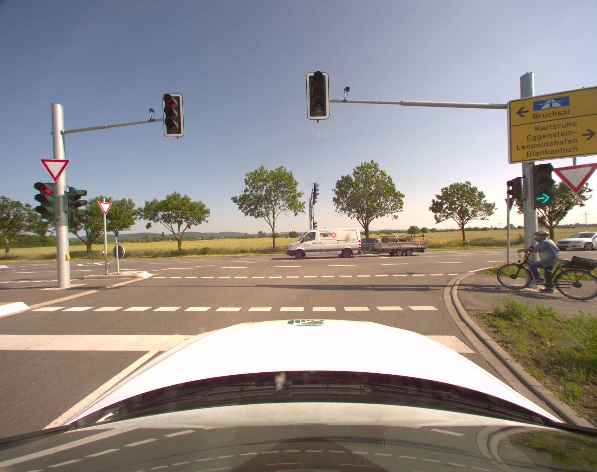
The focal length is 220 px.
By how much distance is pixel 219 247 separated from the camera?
39.7m

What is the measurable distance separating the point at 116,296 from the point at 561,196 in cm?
4874

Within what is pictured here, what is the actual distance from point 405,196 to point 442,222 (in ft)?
25.4

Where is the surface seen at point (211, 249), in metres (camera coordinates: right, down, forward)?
(-15.30, 2.43, 37.51)

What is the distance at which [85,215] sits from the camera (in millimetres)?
8182

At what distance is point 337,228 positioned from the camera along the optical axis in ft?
56.8

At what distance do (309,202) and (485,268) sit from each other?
17315 millimetres

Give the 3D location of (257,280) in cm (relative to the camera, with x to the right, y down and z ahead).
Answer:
(-165, 166, 815)

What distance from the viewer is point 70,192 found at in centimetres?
770

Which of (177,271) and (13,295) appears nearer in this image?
(13,295)

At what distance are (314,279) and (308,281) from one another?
0.31 meters

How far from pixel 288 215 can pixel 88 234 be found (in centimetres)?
3125

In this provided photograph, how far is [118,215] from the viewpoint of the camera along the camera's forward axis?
33.3m

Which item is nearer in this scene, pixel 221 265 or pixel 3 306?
pixel 3 306

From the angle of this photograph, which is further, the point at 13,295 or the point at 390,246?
the point at 390,246

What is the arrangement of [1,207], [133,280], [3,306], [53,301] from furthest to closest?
[1,207] → [133,280] → [53,301] → [3,306]

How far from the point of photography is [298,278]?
27.2ft

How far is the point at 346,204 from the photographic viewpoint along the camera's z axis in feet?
118

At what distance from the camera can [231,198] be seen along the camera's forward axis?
101ft

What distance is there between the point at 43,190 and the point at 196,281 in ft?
17.9

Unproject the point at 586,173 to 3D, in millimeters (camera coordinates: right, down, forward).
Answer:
(7438, -1574, 5858)

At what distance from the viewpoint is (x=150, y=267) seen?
1375 cm

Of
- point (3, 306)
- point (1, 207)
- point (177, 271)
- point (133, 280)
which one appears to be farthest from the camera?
point (1, 207)
